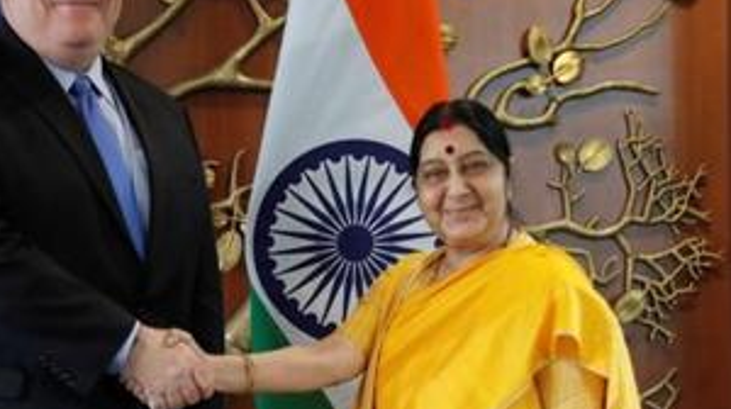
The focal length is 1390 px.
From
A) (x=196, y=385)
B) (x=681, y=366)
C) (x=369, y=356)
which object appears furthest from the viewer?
(x=681, y=366)

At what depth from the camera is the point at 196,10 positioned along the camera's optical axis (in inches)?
108

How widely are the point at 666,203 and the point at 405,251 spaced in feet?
2.53

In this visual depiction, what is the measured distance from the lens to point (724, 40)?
2.89 m

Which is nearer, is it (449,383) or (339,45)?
(449,383)

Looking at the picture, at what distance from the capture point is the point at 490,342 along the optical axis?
1.91 meters

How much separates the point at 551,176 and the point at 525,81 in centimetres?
20

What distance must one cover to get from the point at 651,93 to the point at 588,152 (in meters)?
0.19

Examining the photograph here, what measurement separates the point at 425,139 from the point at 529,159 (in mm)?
877

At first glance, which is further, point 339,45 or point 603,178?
point 603,178

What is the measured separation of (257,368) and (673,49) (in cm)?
135

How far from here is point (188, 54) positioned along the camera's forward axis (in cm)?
274

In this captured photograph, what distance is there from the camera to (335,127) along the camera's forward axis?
92.9 inches

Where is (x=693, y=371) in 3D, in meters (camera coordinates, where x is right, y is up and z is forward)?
(0.68, -0.35, 2.88)

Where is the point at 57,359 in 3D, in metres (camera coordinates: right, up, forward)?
(-0.36, -0.18, 1.62)

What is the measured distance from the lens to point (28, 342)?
1.61 m

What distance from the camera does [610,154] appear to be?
9.33 feet

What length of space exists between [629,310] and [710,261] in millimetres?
203

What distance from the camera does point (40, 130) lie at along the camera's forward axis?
1704 mm

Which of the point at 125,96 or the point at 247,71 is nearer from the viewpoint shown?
the point at 125,96

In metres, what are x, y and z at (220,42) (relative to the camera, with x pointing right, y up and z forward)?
(-0.29, 0.32, 2.75)

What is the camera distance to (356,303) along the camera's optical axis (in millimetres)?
2316

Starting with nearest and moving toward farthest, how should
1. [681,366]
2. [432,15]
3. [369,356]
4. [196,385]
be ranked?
1. [196,385]
2. [369,356]
3. [432,15]
4. [681,366]
